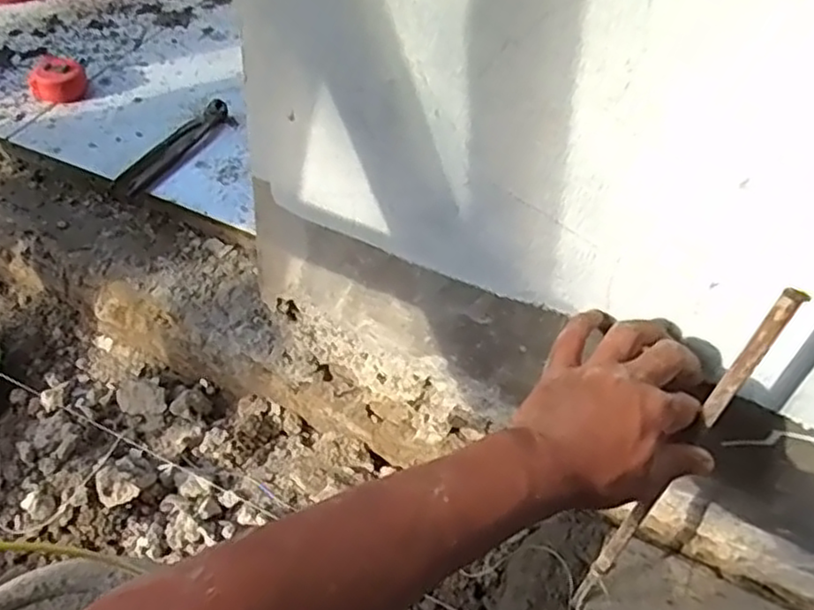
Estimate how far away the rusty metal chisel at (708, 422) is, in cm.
49.7
